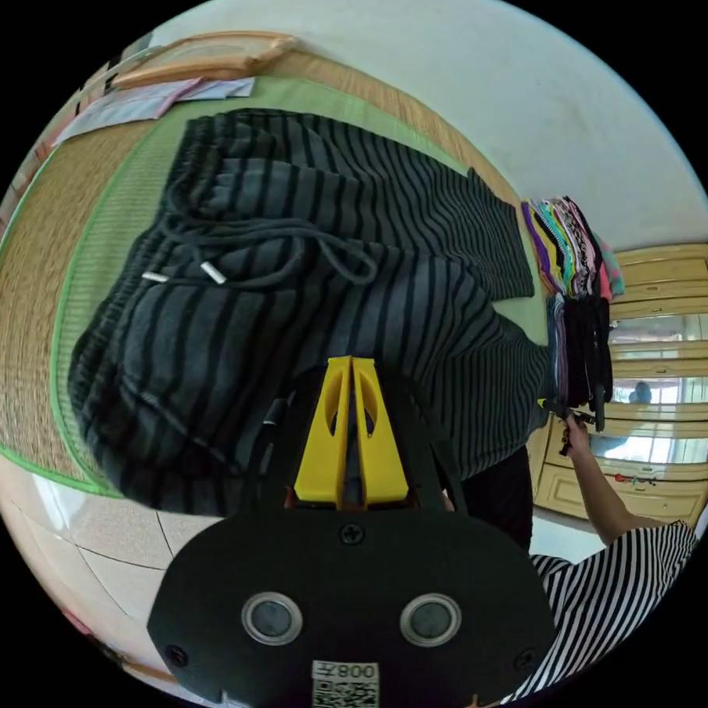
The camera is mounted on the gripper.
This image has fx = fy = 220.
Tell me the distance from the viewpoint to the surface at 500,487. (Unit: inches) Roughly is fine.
About 15 inches.
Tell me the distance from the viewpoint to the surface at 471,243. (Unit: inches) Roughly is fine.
About 15 inches.
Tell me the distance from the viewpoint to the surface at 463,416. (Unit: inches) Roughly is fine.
About 13 inches.
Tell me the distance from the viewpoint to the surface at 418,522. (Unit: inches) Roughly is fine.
About 2 inches.
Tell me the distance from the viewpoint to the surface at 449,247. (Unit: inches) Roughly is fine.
About 13 inches.
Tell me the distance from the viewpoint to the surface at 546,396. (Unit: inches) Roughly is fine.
About 23 inches.
